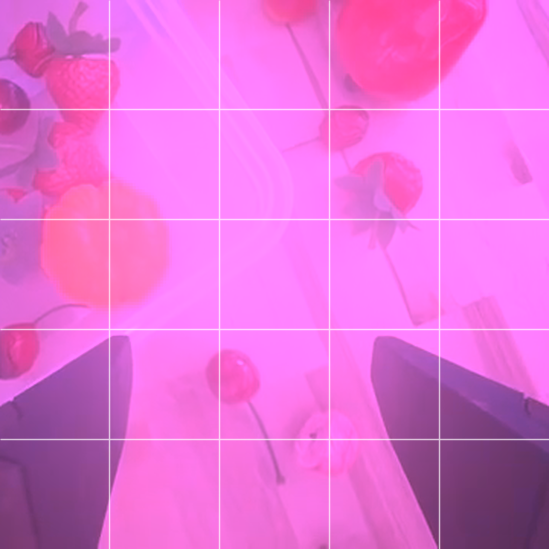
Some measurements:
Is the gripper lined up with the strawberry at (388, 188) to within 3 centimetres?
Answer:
no
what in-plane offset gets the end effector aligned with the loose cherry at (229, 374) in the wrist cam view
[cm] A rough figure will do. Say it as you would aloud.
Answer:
one centimetre left and six centimetres down
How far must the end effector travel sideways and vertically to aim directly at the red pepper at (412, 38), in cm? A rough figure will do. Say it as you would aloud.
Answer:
seven centimetres right and seven centimetres up
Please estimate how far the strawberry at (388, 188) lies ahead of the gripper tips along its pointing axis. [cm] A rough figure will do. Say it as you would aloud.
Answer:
twelve centimetres
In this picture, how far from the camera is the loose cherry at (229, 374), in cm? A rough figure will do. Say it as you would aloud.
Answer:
twenty-one centimetres
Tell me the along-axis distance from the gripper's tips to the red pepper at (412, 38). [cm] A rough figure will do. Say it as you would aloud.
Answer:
thirteen centimetres
